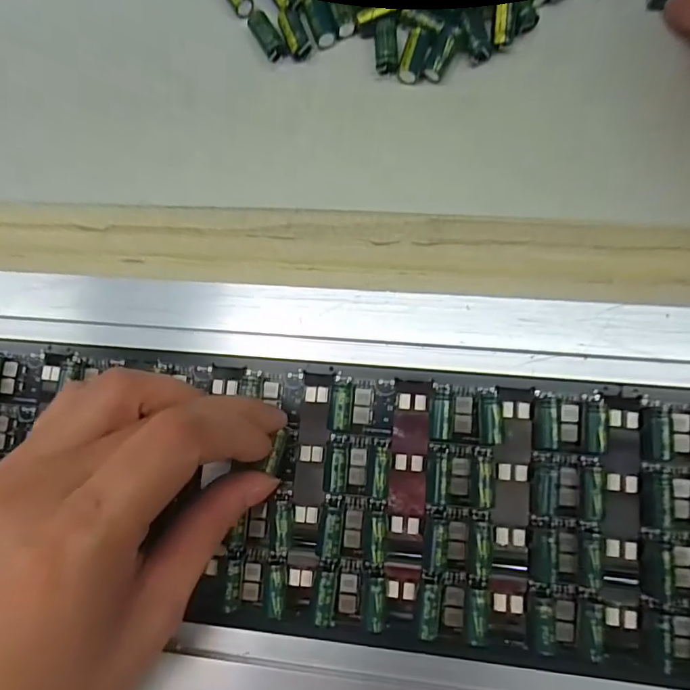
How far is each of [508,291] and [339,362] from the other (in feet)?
0.254

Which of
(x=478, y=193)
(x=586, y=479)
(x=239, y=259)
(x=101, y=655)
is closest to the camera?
(x=101, y=655)

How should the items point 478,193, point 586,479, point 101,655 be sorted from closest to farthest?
1. point 101,655
2. point 586,479
3. point 478,193

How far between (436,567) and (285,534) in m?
0.063

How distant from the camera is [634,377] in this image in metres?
0.192

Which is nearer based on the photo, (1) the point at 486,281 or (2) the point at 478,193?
(1) the point at 486,281

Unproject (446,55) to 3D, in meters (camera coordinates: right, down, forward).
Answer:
(0.044, -0.125, 0.203)

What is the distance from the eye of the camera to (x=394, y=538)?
0.196 metres

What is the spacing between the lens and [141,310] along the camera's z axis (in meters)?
0.210

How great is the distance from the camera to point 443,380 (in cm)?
20.5

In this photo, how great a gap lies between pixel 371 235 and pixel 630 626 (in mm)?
187

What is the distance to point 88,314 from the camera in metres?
0.214

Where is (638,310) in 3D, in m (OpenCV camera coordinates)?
(0.118, -0.014, 0.190)

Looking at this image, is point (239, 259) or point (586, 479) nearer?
point (586, 479)

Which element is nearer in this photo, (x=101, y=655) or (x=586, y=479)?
(x=101, y=655)

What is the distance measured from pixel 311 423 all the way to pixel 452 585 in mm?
88

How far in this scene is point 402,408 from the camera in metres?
0.203

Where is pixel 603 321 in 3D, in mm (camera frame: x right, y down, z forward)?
(105, -9, 190)

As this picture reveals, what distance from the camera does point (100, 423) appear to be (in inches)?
6.17

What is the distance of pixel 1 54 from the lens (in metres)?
0.287

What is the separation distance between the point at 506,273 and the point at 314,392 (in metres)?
0.096

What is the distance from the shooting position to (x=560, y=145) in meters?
0.279

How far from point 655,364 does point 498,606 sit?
11.6 cm
